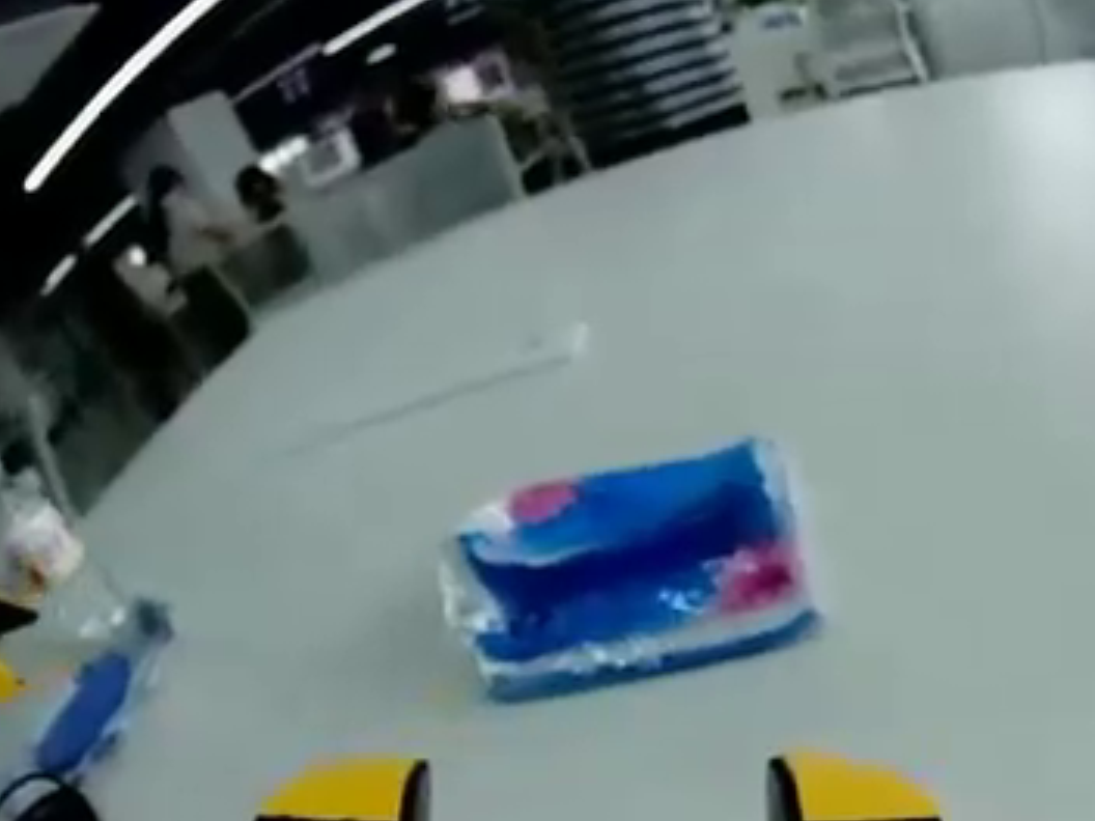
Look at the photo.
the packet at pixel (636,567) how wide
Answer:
around 0.142 m
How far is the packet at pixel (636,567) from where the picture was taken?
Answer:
around 0.245 m
